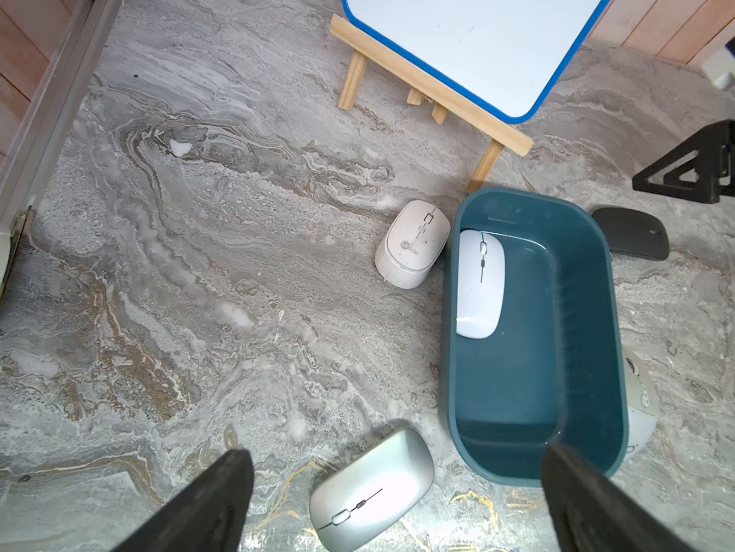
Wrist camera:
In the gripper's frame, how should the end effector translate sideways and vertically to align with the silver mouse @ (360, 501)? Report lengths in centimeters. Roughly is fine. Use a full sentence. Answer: Aligning the claw with the silver mouse @ (360, 501) in gripper coordinates takes 3 centimeters left and 18 centimeters down.
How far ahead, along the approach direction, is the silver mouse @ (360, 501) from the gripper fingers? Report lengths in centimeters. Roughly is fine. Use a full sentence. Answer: Projected onto the approach axis, the distance from the fingertips to the silver mouse @ (360, 501) comes to 9 centimeters.
